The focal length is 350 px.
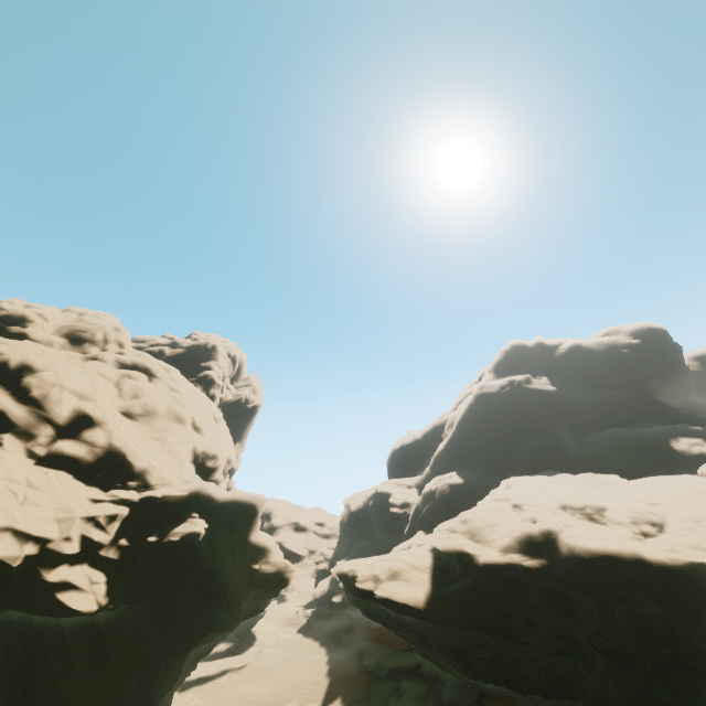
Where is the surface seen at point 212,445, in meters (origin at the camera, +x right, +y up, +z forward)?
(-12.87, -8.43, 32.31)

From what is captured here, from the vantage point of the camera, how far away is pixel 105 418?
80.1 feet

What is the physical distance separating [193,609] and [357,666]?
34496 mm

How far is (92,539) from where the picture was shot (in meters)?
16.9

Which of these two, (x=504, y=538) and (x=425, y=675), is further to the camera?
(x=425, y=675)

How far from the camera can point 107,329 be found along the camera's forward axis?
38.0m

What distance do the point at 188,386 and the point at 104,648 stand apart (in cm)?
2138

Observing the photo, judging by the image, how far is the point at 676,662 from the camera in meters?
19.1

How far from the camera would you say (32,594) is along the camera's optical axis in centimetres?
1476

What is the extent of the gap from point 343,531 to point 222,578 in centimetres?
5625

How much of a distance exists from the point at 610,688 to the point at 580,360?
59209mm

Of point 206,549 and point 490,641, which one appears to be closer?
point 206,549

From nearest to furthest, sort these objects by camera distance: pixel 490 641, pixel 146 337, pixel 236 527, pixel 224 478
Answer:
pixel 236 527, pixel 490 641, pixel 224 478, pixel 146 337

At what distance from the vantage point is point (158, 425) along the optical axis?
26.8 m

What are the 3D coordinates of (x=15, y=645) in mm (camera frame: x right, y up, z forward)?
(-14477, -12581, 15164)

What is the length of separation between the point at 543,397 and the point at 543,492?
106 ft

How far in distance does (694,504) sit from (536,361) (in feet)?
161

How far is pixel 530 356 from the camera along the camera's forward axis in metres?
75.6

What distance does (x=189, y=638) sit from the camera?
1784 cm

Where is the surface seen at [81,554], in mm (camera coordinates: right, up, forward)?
(-12746, -9437, 16547)

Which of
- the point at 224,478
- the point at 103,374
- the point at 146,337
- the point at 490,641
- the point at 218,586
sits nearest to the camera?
the point at 218,586

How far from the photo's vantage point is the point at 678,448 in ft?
147
